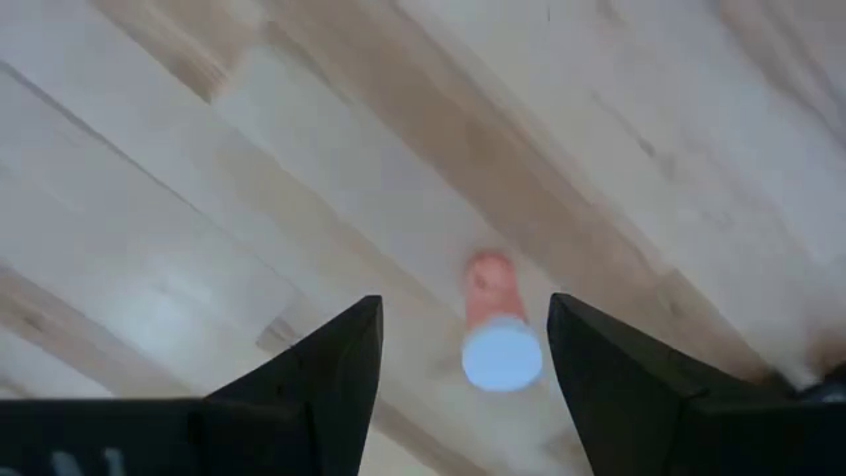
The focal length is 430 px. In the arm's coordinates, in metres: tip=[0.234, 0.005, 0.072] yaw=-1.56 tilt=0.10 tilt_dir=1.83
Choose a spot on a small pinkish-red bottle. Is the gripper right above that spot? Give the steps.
Small pinkish-red bottle: pixel (496, 321)
Going straight down, the gripper lands at: (470, 210)
Error right in the image: about 0.010 m
Error up in the image: about -0.020 m
Image right, in the arm's axes = (cos(yaw), sin(yaw)) = (cos(-1.56), sin(-1.56)) = (0.011, -1.000)
Image up, in the arm's axes = (-sin(yaw), cos(yaw)) = (1.000, 0.011)
Move = error right * image right + error up * image up = 0.010 * (0.011, -1.000) + (-0.020) * (1.000, 0.011) = (-0.020, -0.010) m
Target = tip + move = (0.234, 0.005) + (-0.020, -0.010) = (0.214, -0.005) m
Distance to move = sqrt((-0.020)^2 + (-0.010)^2) = 0.022 m
Lined up (within 0.02 m)? 0.022 >= 0.02, so no
